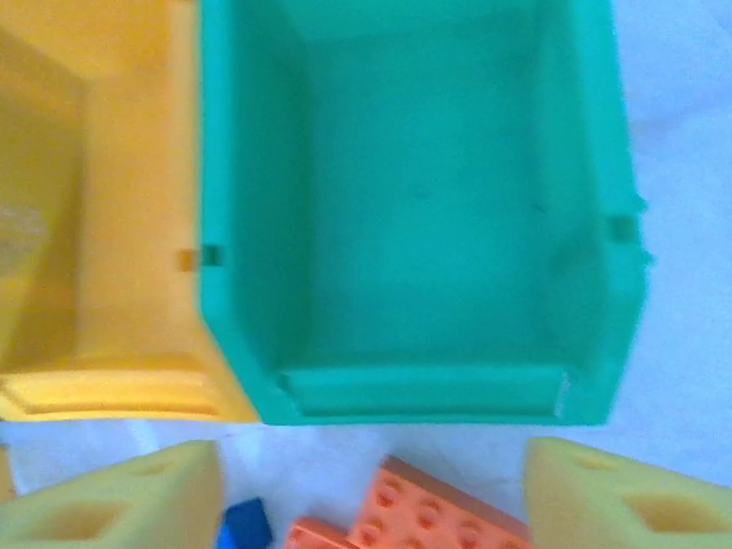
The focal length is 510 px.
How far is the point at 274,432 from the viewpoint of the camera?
225mm

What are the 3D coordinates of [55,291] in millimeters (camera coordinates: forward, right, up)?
(235, -145, -8)

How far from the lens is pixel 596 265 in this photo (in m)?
0.135

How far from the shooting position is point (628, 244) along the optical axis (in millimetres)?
127

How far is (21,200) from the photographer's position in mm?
221

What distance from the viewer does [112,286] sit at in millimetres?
247

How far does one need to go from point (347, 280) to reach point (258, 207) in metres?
0.060

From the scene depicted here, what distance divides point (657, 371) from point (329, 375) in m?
0.125

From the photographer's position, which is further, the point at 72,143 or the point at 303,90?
the point at 72,143

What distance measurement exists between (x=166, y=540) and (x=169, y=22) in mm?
219

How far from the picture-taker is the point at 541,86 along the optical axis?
18.9cm

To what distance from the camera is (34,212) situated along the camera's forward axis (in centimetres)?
22.7

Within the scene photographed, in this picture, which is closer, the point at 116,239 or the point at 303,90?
the point at 303,90

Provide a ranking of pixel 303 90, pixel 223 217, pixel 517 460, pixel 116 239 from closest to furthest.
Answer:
pixel 223 217 < pixel 517 460 < pixel 303 90 < pixel 116 239

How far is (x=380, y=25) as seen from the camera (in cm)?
22.7

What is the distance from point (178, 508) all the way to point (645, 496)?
0.067 m

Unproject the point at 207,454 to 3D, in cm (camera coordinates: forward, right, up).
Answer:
(8.9, -2.8, -3.2)
